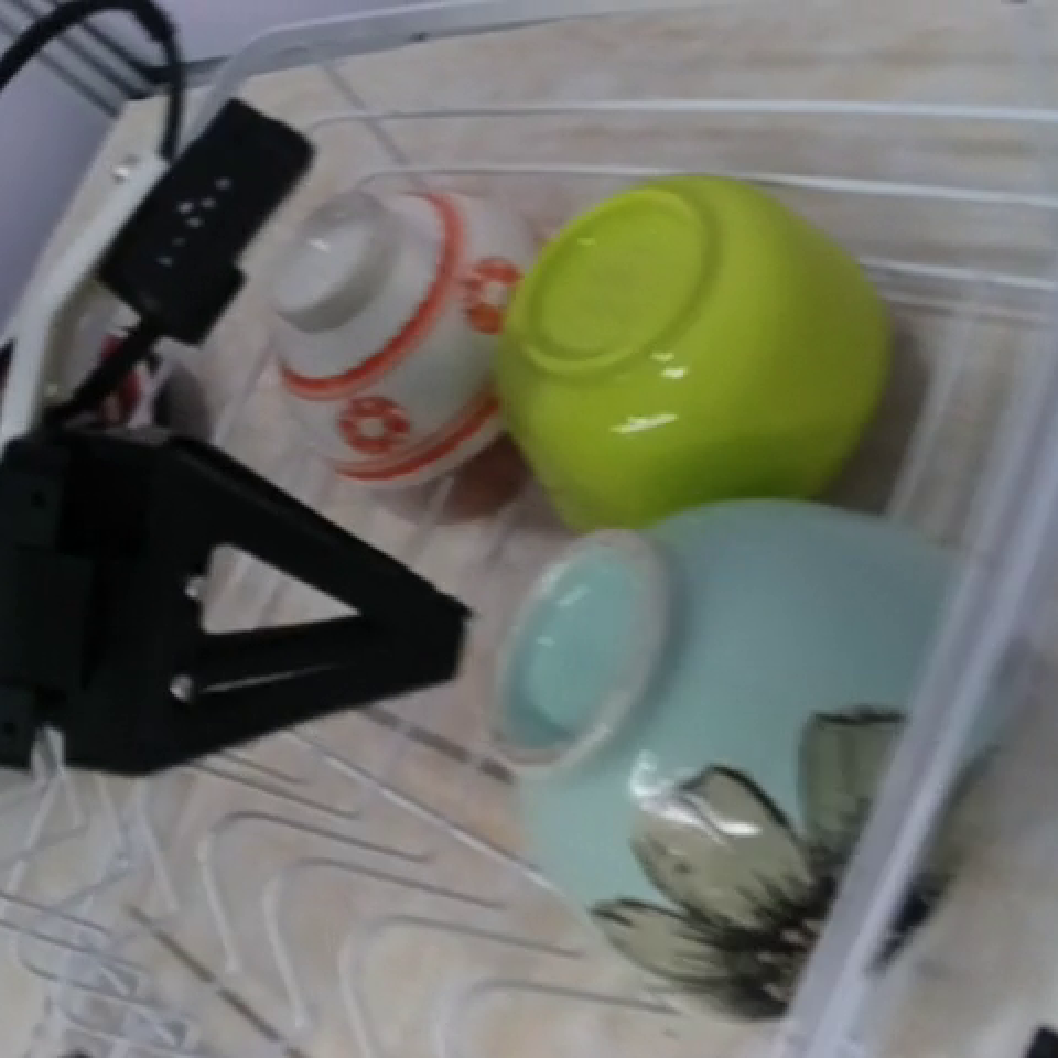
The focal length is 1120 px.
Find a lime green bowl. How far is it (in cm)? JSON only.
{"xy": [695, 353], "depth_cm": 26.4}
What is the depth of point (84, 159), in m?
0.738
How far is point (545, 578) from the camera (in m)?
0.238
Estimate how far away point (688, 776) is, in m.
0.196
